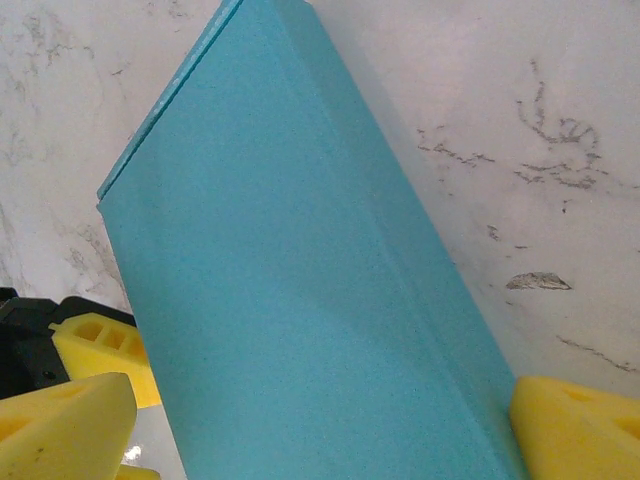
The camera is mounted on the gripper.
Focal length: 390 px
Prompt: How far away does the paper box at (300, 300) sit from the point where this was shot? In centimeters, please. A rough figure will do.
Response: From where the picture was taken, the paper box at (300, 300) is about 11 centimeters away.

